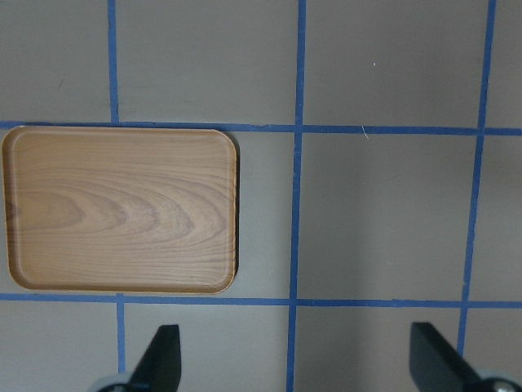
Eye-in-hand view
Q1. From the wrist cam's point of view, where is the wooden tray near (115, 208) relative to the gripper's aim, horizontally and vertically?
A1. It needs 0.217 metres to the left and 0.002 metres up.

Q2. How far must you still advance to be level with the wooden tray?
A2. The wooden tray: 0.356 metres.

